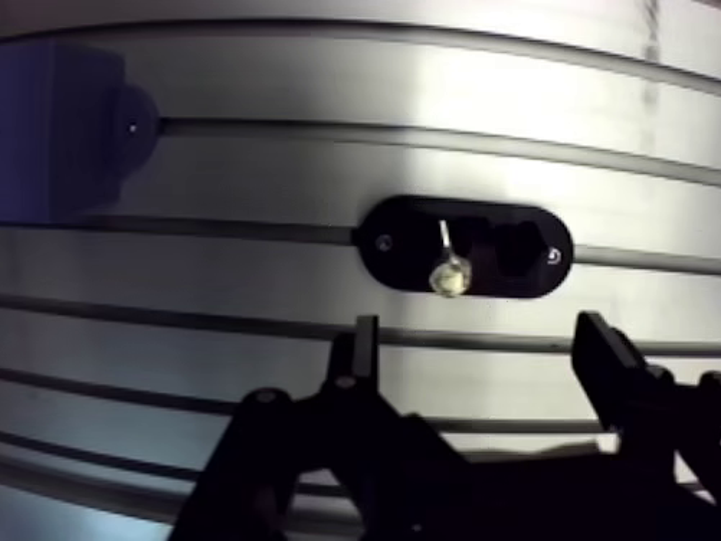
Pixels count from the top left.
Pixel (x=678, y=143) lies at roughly 9.8 inches from the camera.
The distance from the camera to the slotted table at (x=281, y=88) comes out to 9.9 inches.
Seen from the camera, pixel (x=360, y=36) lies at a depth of 9.7 inches.
